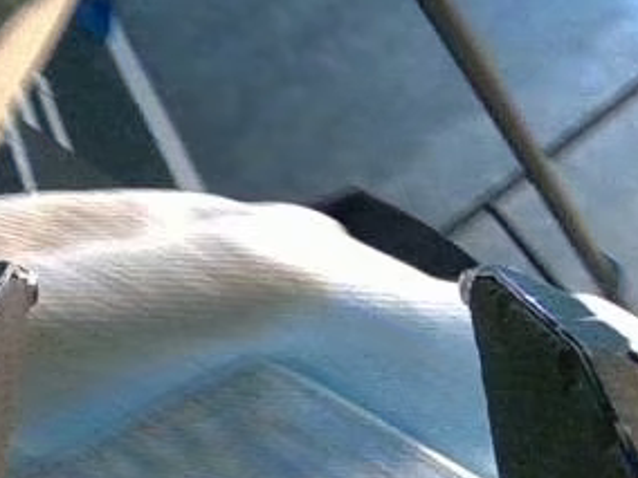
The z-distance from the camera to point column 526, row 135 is 62.4 cm.
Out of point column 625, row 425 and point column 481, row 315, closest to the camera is point column 625, row 425.
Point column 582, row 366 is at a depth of 9.1 cm.
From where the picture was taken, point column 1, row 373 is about 9.4 cm away.
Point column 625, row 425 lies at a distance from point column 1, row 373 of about 6.1 cm.
